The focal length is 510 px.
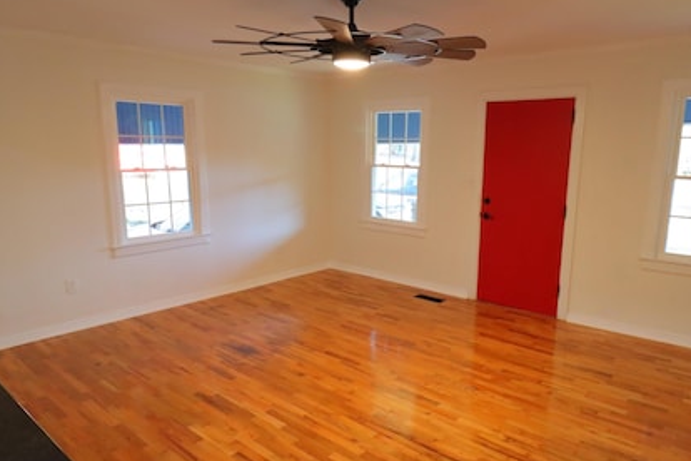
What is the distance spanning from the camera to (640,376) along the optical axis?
3509 millimetres

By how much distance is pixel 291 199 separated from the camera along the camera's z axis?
6.28 meters

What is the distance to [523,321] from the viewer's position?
4699mm

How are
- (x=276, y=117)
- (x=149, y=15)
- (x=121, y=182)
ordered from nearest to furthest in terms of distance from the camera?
(x=149, y=15)
(x=121, y=182)
(x=276, y=117)

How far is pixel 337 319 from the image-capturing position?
4.77m

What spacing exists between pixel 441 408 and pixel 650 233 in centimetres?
249

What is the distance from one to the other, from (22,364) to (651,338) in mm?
5021

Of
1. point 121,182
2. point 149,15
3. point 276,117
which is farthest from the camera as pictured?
point 276,117

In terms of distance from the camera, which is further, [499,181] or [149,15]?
[499,181]

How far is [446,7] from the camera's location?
320 centimetres

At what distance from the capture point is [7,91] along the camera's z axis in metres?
4.09

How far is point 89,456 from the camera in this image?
2.65 meters

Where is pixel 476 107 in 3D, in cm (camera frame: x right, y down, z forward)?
(133, -123, 516)

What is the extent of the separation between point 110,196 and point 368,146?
9.55 ft

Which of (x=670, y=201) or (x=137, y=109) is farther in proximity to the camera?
(x=137, y=109)

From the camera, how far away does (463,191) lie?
211 inches

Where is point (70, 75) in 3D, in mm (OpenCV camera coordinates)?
(-2238, -1253, 4382)

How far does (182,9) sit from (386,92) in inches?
115

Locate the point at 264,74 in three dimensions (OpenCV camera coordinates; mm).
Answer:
(-877, -1705, 5783)

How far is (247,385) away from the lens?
345 cm

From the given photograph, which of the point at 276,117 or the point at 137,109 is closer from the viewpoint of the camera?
the point at 137,109

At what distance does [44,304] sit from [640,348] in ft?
16.3

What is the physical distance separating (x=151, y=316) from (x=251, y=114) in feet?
7.81
